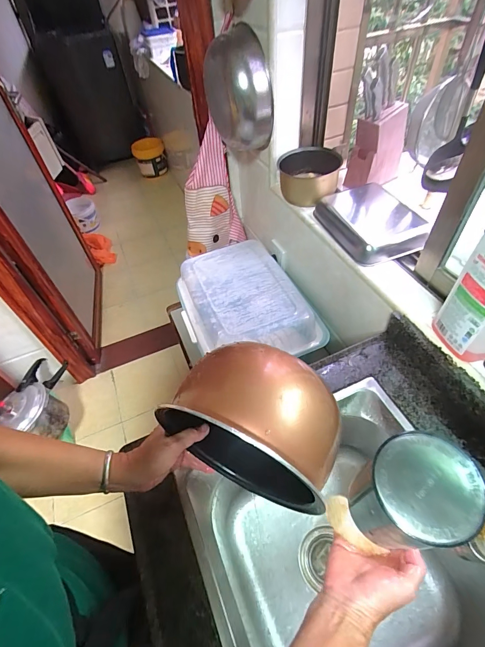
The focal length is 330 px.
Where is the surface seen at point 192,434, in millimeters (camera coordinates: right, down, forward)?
(-70, 158, 469)

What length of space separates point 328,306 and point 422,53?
2.496ft

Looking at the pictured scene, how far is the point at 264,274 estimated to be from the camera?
92.0 centimetres

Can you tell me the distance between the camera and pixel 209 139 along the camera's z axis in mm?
1066

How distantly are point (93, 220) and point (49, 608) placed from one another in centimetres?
265.4

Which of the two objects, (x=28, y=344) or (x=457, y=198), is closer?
(x=457, y=198)

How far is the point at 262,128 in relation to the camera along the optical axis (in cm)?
89.1

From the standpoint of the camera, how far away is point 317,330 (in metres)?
0.893

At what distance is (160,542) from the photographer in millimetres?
482

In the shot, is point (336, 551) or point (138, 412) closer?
point (336, 551)

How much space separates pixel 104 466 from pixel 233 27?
3.397 ft

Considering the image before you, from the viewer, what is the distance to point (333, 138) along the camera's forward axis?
969 millimetres

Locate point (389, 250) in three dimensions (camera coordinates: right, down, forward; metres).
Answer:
(0.328, -0.163, 0.738)

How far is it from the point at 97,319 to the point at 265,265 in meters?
1.397

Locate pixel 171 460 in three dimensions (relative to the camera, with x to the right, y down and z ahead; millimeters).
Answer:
(-95, 185, 445)

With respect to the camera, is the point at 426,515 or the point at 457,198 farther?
the point at 457,198

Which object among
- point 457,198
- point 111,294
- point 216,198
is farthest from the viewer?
point 111,294

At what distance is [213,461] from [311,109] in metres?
0.935

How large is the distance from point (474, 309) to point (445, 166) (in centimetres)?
40.1

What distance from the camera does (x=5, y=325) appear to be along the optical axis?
126.9 cm

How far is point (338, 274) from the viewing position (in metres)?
0.895

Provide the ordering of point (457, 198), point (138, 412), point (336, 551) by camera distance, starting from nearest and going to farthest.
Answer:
point (336, 551) → point (457, 198) → point (138, 412)

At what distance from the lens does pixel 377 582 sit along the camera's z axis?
1.244 feet
